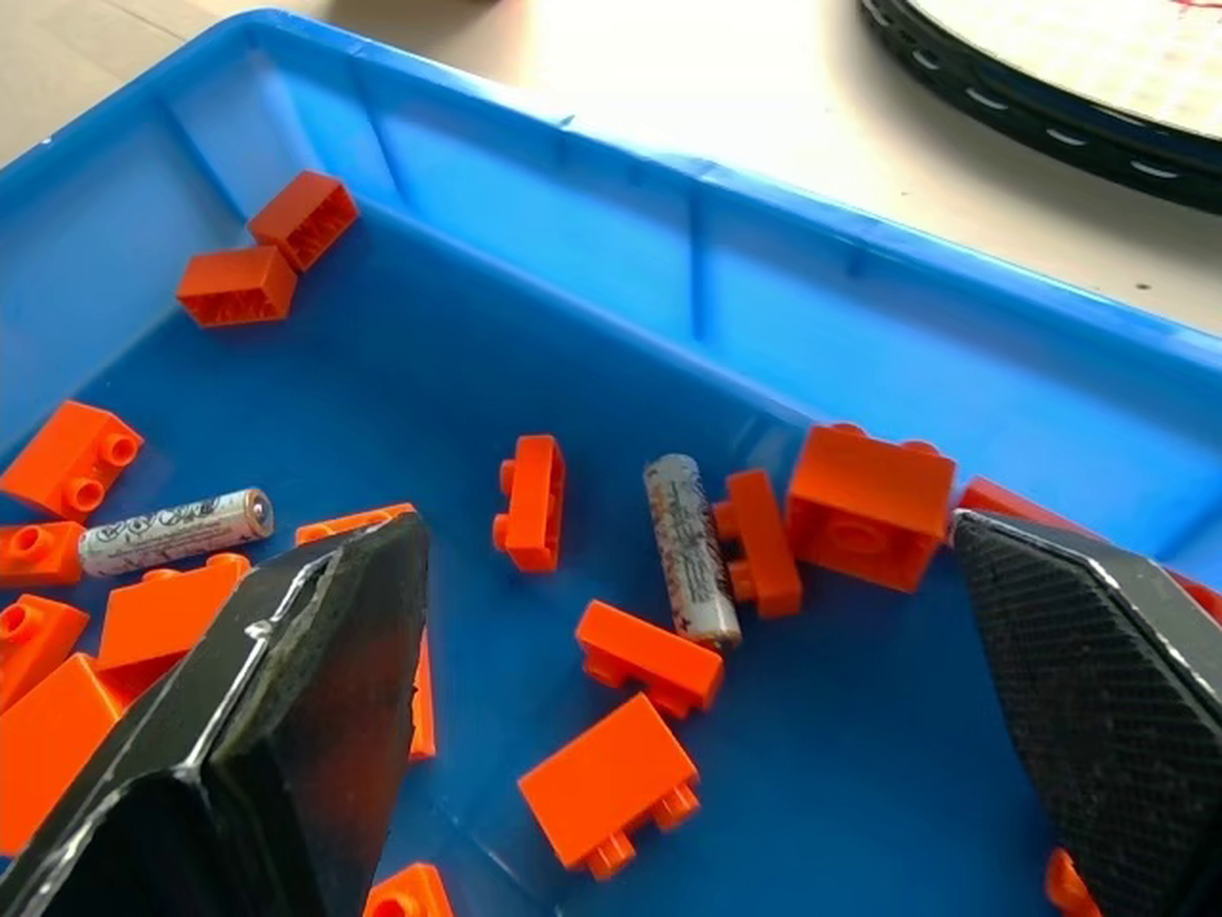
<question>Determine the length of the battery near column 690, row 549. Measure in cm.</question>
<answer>Approx. 4.5 centimeters.</answer>
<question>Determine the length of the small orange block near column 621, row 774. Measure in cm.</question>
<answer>Approx. 2.9 centimeters.</answer>
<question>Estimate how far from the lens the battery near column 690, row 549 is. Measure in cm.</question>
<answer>Approx. 16.5 centimeters.</answer>
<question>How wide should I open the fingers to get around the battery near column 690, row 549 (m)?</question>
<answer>Approx. 0.013 meters.</answer>
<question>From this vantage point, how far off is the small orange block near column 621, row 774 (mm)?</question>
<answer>Approx. 142 millimeters.</answer>
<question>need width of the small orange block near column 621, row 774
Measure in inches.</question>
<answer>Approx. 0.7 inches.</answer>
